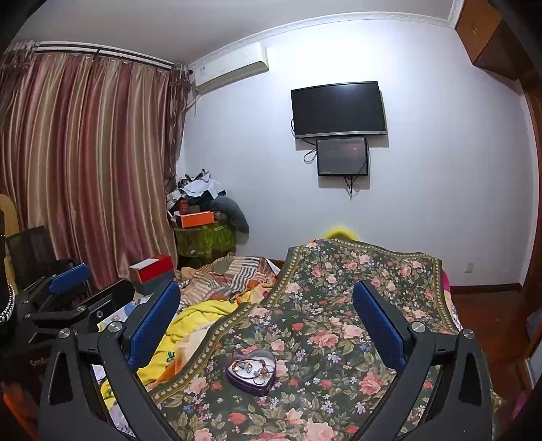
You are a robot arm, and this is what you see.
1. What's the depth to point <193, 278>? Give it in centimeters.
109.7
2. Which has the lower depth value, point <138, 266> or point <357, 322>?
point <357, 322>
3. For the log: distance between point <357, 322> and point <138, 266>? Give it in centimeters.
121.5
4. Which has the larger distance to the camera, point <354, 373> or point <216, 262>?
point <216, 262>
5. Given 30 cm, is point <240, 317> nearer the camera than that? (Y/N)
N
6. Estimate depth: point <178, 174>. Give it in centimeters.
219.3
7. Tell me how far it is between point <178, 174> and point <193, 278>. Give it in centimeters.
150.9
